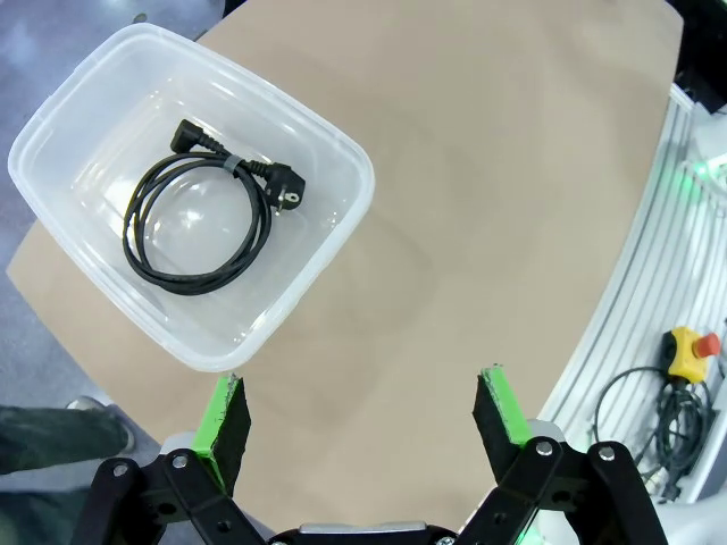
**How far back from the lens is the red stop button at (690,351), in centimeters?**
Somewhere near 51cm.

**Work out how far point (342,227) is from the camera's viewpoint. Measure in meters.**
Point (342,227) sits about 0.30m away.

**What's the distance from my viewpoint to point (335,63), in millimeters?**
The camera is 455mm from point (335,63).

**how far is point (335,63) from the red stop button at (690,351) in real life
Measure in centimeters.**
68cm

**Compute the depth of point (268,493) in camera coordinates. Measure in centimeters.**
Around 35cm.

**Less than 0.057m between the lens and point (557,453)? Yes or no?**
No

